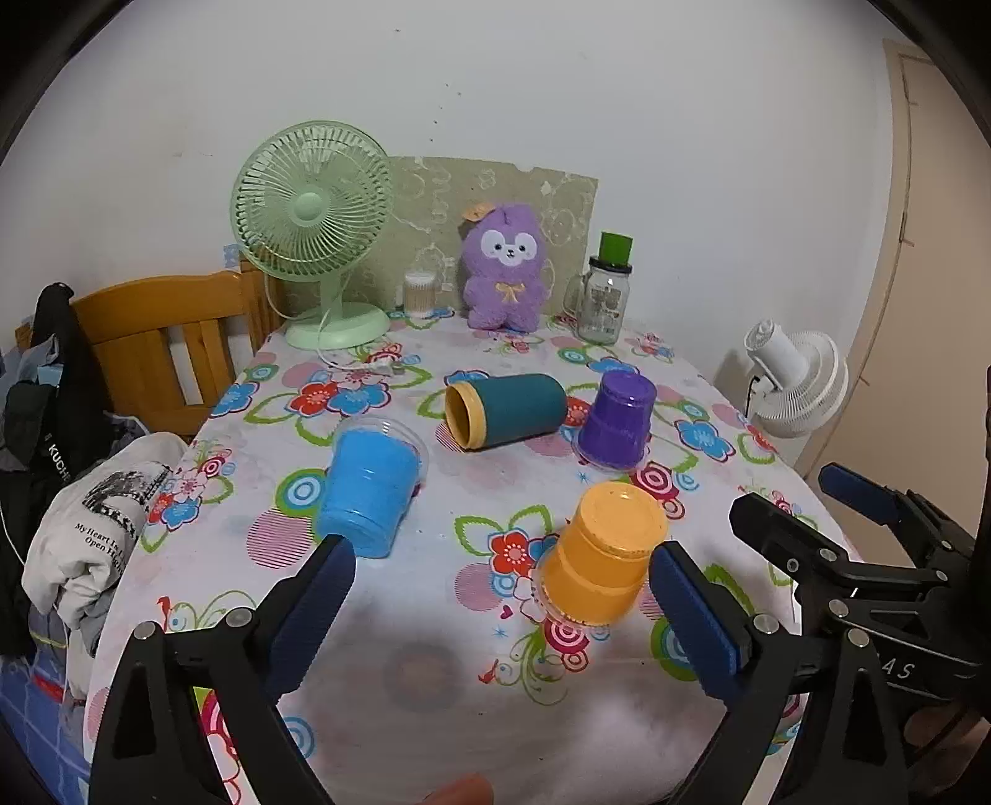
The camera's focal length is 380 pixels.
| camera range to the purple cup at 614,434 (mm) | 329 |
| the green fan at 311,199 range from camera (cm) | 34.2 |
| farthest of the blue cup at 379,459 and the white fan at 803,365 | white fan |
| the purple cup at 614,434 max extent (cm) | 9.1 |
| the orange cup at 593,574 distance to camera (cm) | 19.4 |
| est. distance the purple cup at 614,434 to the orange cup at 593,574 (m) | 0.163 |
